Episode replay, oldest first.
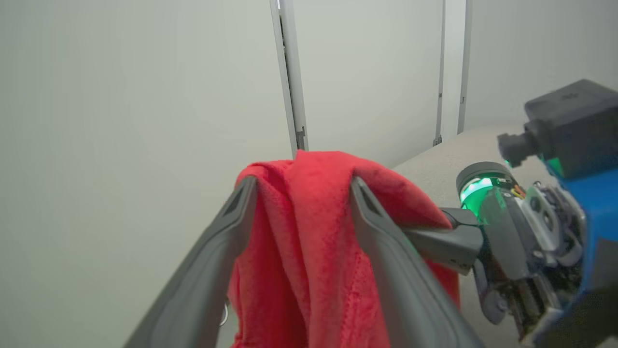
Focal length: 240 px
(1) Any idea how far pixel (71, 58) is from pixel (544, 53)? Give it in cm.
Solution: 147.2
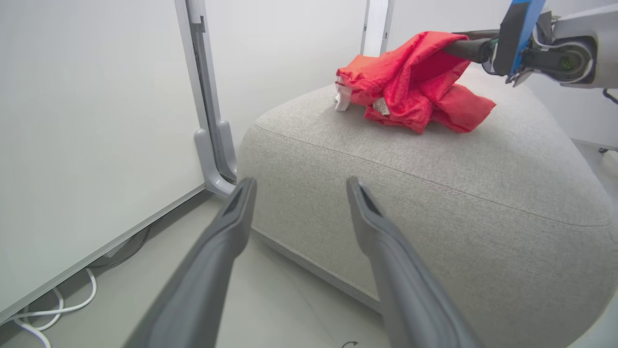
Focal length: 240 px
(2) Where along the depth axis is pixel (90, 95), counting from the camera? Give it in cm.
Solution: 40.3
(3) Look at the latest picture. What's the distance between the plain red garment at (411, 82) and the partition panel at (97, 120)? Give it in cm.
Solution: 54.3
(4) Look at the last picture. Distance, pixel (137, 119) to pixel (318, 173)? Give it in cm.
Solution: 41.2
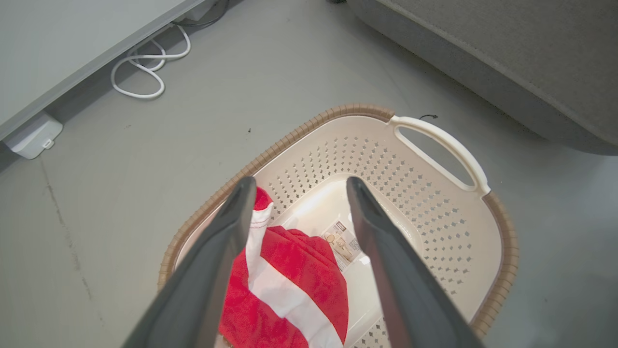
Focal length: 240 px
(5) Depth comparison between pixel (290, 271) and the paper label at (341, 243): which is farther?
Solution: paper label at (341, 243)
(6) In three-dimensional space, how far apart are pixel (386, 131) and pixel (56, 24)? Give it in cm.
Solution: 55.1
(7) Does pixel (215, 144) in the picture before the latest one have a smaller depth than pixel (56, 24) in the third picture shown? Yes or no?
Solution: no
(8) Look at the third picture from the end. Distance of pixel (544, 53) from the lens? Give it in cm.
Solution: 88.0
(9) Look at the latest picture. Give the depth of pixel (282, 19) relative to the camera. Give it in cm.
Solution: 54.9
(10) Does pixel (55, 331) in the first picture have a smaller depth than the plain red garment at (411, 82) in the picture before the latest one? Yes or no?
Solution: no
